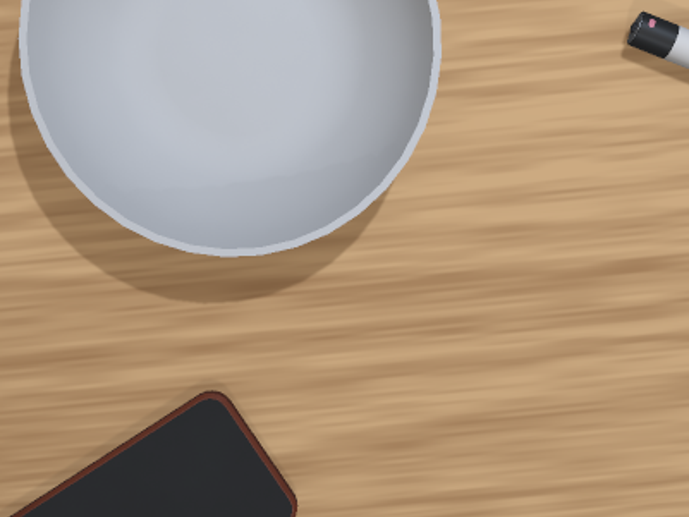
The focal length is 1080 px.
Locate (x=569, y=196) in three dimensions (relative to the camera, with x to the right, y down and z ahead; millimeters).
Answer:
(94, -26, 454)

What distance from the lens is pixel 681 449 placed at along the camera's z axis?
1.531 ft

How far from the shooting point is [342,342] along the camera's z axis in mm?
460

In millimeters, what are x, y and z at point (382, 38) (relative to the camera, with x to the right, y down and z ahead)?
(15, -87, 431)

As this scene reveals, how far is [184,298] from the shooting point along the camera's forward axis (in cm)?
45.8

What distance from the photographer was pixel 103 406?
46.3cm

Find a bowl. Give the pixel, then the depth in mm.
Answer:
[231,52], 442 mm

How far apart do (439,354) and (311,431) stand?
0.210 ft

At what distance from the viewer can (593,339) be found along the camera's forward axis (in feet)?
1.512

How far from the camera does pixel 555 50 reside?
44.7cm

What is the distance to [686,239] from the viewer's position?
456 mm

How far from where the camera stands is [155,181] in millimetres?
435
